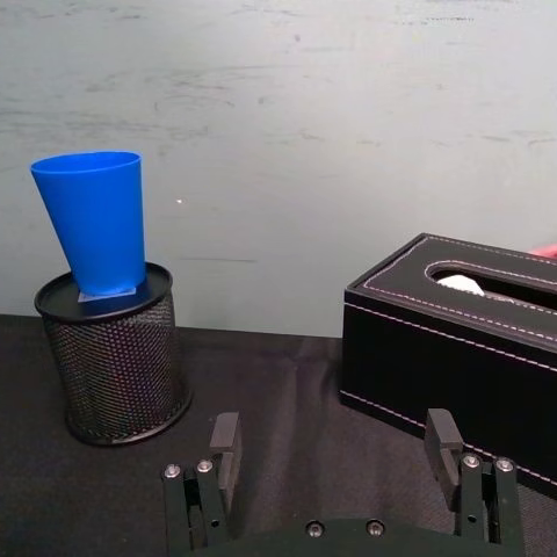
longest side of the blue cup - 9cm.
